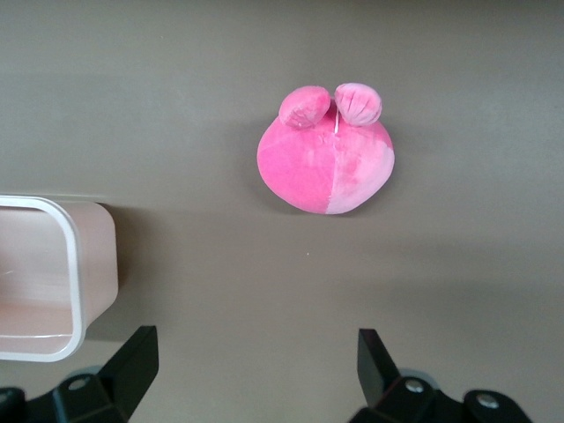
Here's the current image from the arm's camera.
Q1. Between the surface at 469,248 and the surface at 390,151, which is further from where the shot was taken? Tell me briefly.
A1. the surface at 469,248

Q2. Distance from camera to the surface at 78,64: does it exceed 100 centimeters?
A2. No.

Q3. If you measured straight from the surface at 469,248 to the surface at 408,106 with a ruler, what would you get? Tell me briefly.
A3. approx 24.9 centimeters

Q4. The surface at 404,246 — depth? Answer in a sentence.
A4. The surface at 404,246 sits about 55.6 centimeters away.

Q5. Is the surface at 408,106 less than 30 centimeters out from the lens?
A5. No.

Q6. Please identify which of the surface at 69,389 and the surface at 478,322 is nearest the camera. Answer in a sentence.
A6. The surface at 69,389 is nearer the lens.

